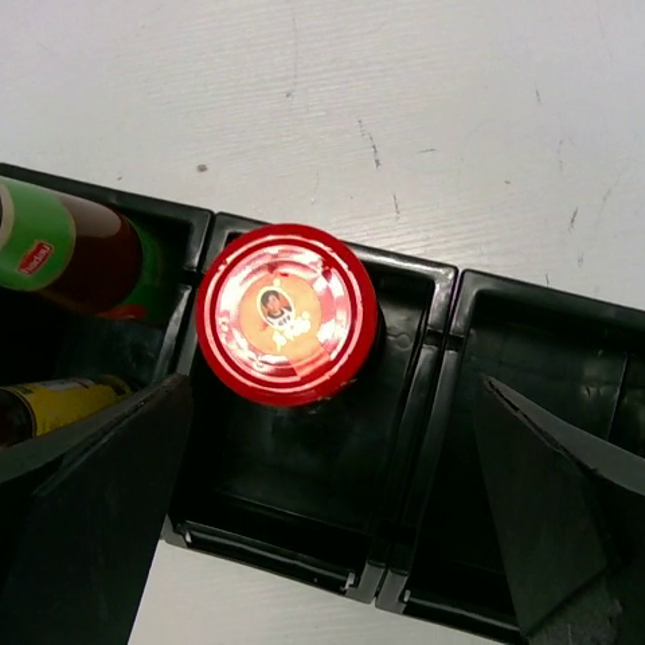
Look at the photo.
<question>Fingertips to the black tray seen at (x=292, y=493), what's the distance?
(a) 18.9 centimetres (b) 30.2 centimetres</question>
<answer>a</answer>
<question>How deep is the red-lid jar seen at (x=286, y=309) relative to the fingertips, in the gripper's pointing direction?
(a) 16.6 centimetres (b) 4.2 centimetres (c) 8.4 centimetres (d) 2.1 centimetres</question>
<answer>b</answer>
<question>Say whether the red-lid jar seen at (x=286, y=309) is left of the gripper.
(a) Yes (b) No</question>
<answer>a</answer>
